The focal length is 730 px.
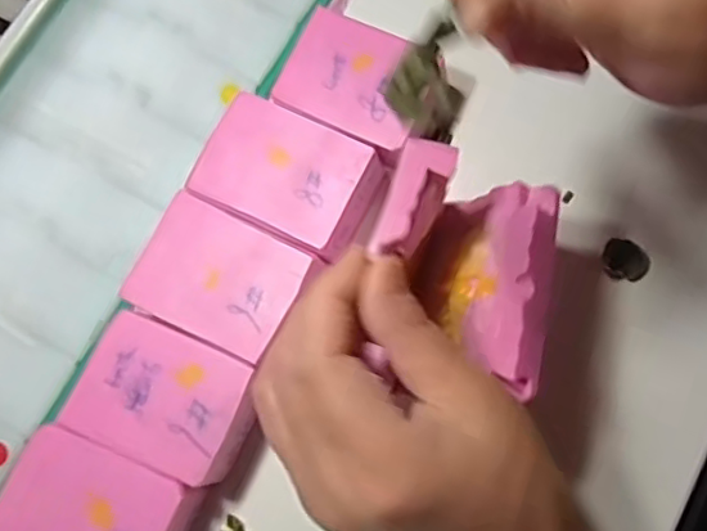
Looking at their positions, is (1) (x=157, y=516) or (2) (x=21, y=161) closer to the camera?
(1) (x=157, y=516)

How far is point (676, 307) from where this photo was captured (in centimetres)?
32.6

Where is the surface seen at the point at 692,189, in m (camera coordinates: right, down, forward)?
(0.162, -0.036, 0.327)

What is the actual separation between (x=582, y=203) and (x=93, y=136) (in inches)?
9.51

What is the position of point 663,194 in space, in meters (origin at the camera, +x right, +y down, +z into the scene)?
(0.148, -0.033, 0.330)

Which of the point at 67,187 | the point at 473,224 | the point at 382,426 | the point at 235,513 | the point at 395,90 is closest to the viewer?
the point at 395,90

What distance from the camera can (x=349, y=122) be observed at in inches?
13.09

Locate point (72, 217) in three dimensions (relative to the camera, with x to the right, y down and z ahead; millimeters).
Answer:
(-131, -24, 377)

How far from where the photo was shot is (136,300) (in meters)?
0.34

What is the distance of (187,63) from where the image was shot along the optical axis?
0.38 metres

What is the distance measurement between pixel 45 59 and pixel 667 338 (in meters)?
0.34

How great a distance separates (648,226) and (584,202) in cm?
3.3

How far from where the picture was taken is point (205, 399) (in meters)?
0.32

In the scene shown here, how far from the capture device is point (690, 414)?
1.036 ft

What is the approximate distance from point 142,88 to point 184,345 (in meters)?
0.14

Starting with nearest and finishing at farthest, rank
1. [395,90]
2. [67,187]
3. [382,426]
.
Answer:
[395,90] < [382,426] < [67,187]

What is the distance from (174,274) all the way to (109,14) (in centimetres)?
15.2

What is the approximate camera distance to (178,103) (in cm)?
37.7

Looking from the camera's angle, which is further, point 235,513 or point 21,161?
point 21,161

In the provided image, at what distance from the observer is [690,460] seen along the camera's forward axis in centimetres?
31.1

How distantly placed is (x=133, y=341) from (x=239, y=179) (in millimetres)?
81

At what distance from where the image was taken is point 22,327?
1.217 ft

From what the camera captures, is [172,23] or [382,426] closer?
[382,426]
